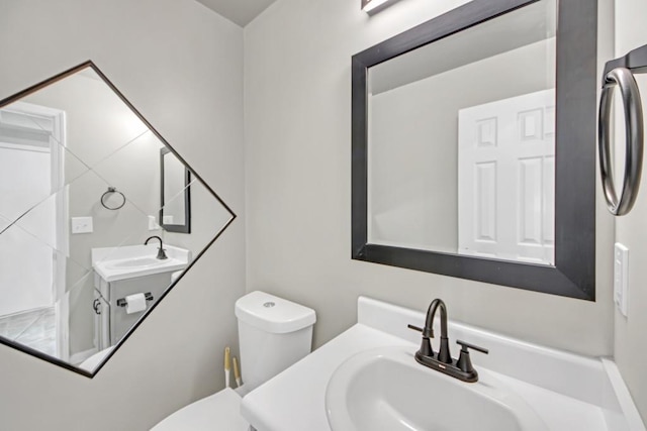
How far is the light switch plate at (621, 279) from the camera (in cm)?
57.4
